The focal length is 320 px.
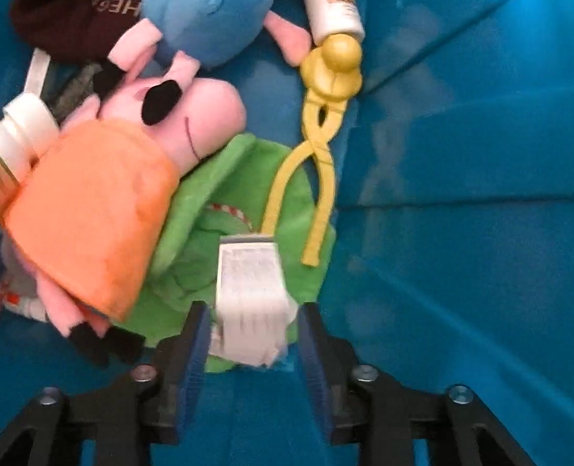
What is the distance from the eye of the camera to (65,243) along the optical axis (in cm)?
13.4

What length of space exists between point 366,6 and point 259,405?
0.386m

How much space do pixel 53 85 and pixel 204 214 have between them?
19.2cm

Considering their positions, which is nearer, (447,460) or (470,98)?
(447,460)

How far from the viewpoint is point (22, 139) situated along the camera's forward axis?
0.144 m

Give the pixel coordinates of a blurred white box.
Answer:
(253, 294)

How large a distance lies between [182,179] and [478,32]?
0.201 meters

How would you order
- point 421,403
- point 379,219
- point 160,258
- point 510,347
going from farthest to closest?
1. point 379,219
2. point 160,258
3. point 510,347
4. point 421,403

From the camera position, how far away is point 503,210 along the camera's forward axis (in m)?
0.110

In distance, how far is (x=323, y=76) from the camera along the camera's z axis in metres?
0.244

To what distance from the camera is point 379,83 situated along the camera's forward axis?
23.5cm

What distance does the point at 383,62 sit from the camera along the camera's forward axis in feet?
0.753

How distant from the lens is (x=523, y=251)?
0.098 metres

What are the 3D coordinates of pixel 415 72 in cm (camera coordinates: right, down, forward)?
(8.8, -10.5, 18.5)

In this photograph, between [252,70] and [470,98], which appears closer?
[470,98]

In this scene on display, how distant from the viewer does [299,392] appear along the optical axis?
267 millimetres

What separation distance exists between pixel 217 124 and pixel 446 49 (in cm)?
15.3

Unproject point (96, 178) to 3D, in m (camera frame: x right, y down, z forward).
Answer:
(-0.101, -0.029, 0.150)
